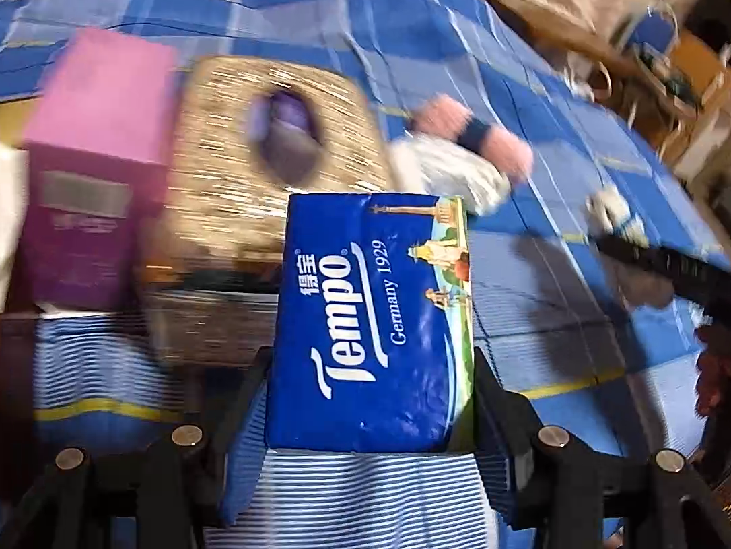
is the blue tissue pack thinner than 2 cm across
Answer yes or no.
No.
